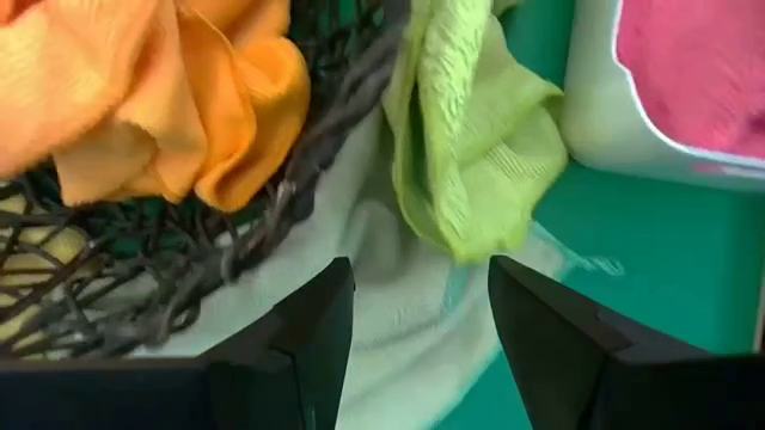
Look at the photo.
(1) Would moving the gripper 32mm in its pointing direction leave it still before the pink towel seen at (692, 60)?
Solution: yes
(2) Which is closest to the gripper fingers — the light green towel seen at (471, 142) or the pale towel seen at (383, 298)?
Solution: It would be the pale towel.
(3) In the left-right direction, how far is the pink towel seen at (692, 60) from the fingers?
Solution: 106mm to the right, roughly.
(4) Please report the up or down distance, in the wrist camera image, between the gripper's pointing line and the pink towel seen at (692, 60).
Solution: Jog 59mm up.
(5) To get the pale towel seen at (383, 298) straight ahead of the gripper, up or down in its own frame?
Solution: Move the gripper down.
